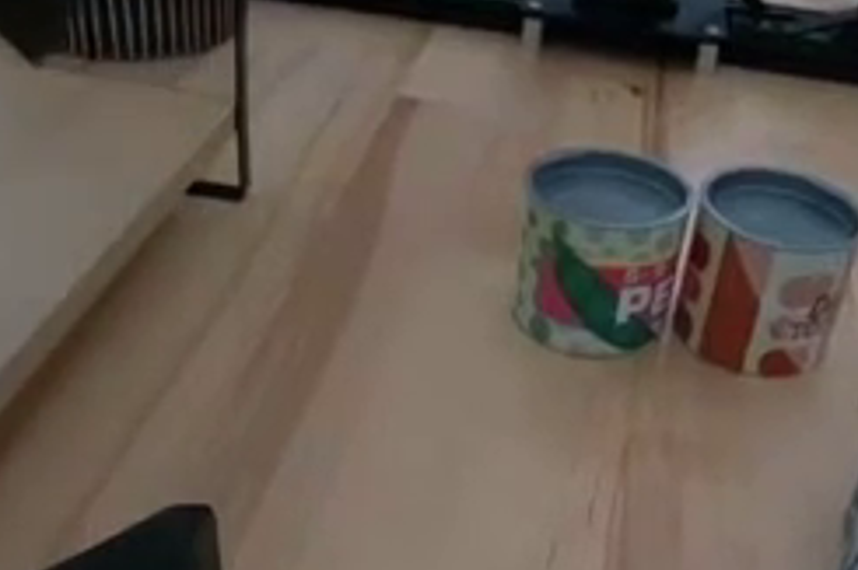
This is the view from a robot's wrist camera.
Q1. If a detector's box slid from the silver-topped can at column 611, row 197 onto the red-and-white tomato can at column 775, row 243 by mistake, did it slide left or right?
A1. Right.

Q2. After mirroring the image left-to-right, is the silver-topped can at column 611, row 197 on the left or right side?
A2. Left.

